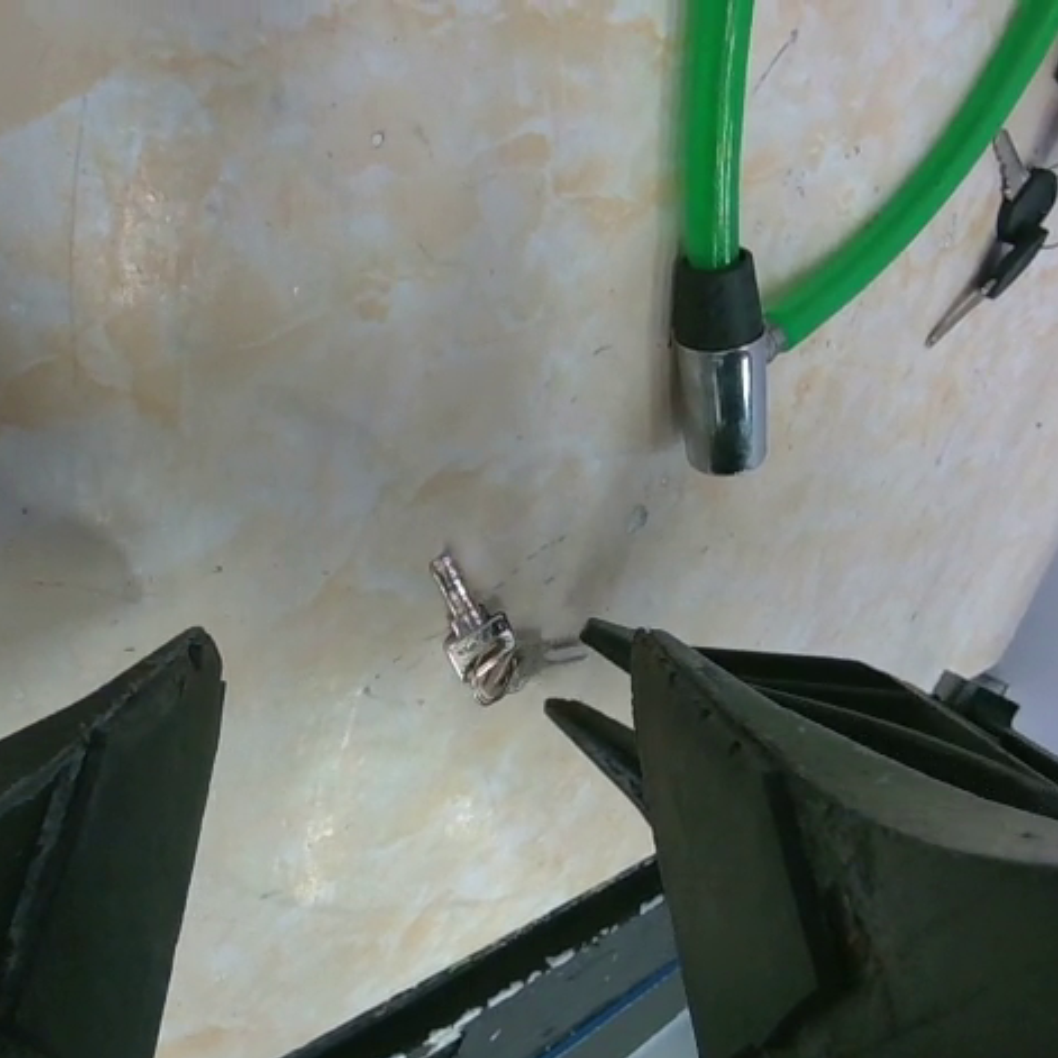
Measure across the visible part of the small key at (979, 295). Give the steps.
Actual span ~ 6.4 cm
Opposite edges: (928, 347), (1046, 229)
Span in pixels = sqrt((1046 - 928)**2 + (347 - 229)**2) = 167 px
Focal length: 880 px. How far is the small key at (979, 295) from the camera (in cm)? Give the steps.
Distance = focal length * actual span / span in pixels = 880 * 6.4 / 167 = 33.7 cm
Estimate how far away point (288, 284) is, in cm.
15.0
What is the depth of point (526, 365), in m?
0.197
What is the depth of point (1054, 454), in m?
0.543
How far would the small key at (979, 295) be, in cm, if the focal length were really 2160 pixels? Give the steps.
Distance = focal length * actual span / span in pixels = 2160 * 6.4 / 167 = 82.8 cm
